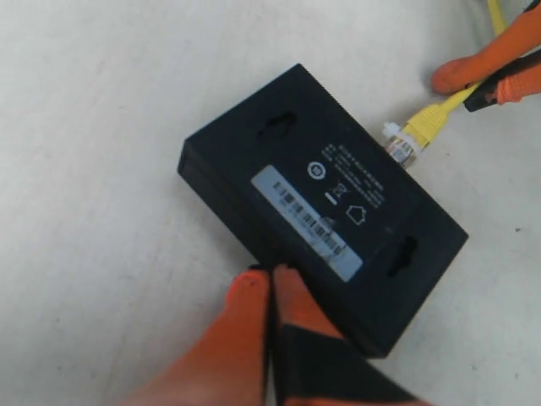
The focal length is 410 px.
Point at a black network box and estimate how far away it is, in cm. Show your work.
Position in the image: (308, 192)
Opposite edges: (229, 111), (420, 305)
Size in the image = sqrt((420 - 229)**2 + (305 - 111)**2) = 272 px
Real size ~ 7.9 cm
Distance = focal length * real size / size in the image = 410 * 7.9 / 272 = 11.9 cm
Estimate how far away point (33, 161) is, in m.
0.129
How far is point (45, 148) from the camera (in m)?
0.132
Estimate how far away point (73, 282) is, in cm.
11.9
